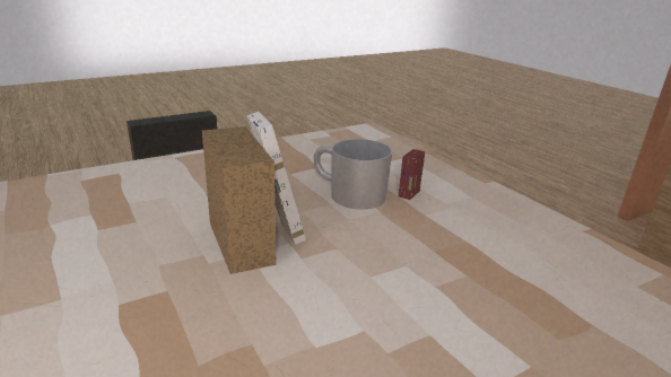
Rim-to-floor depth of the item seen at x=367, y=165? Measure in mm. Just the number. 67
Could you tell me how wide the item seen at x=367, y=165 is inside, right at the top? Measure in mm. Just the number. 76
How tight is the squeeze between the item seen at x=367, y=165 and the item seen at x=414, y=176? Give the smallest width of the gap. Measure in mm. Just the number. 16
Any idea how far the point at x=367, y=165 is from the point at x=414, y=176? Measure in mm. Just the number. 80
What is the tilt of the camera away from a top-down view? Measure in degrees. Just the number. 64
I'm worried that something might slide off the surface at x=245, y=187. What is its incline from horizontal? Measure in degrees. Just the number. 90
